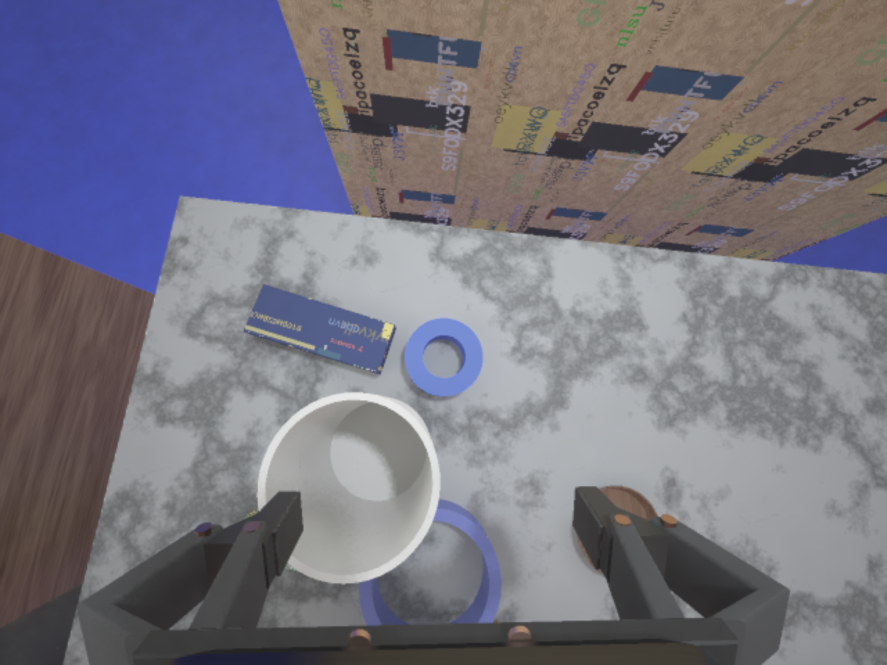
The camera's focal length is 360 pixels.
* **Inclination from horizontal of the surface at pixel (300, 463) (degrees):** 90
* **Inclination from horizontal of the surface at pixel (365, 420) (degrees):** 0
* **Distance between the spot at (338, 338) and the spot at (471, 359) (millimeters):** 100
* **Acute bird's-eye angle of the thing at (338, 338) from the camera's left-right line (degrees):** 17
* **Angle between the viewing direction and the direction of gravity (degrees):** 11
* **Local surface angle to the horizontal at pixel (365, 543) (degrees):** 90
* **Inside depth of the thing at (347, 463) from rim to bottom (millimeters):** 111
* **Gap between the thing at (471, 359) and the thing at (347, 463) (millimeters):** 15
